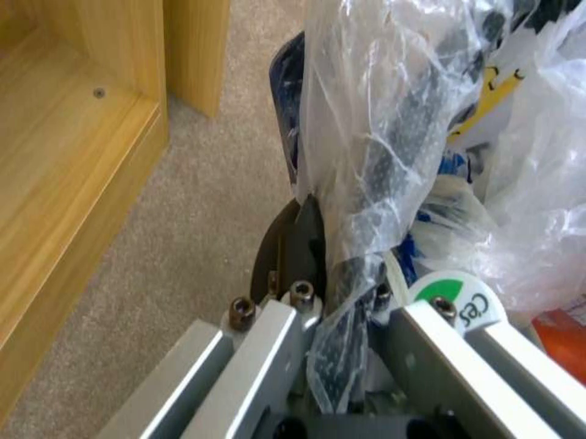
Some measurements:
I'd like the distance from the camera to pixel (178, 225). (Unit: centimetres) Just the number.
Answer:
45.3
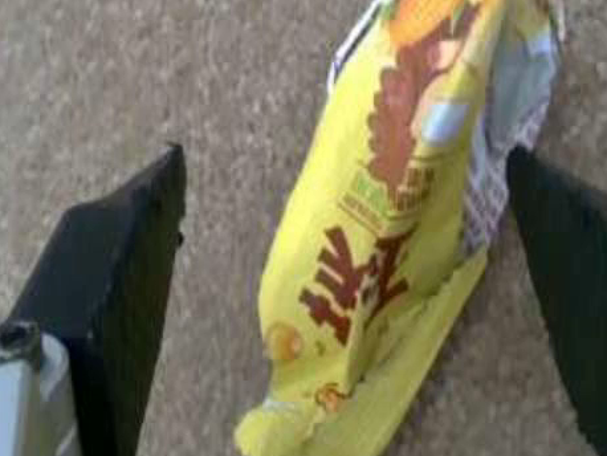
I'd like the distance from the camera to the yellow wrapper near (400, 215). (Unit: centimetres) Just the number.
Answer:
12.7
